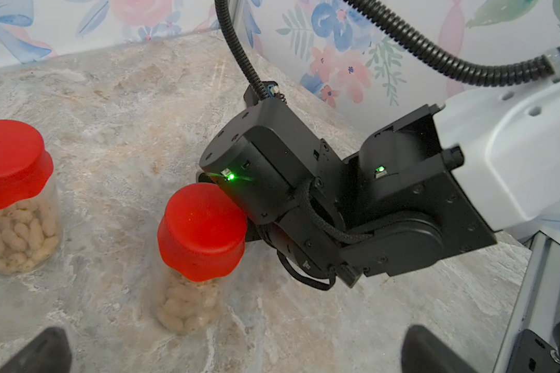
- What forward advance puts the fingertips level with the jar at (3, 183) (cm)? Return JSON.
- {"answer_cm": 15.3}
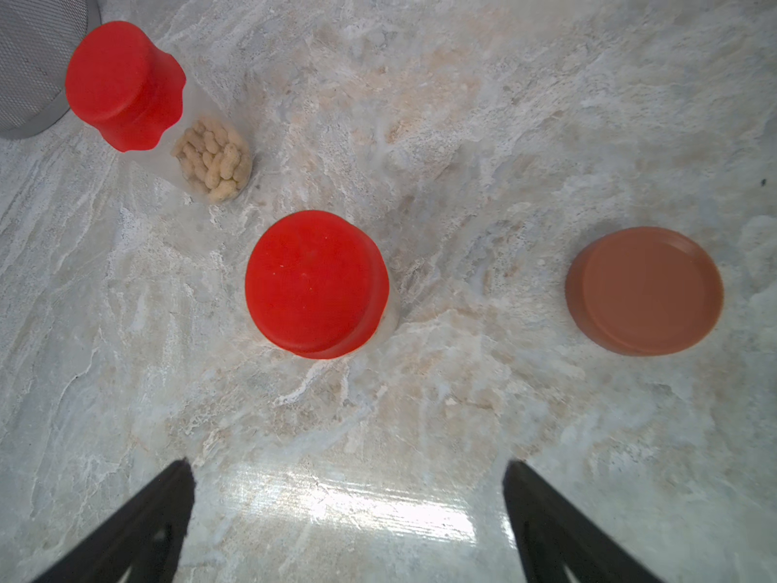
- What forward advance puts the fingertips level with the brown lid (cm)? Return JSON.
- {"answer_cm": 13.7}
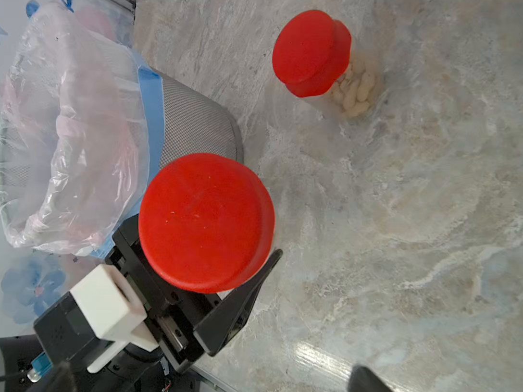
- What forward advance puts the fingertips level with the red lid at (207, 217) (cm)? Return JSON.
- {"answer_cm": 7.1}
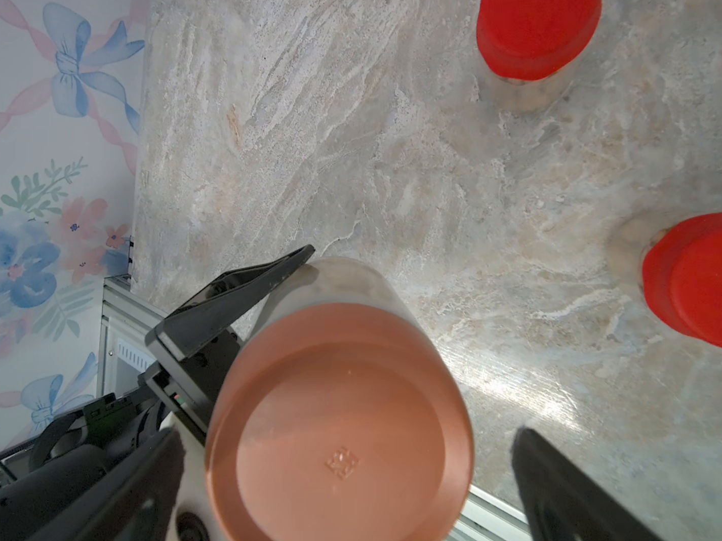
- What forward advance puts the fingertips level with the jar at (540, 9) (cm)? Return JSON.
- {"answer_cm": 18.3}
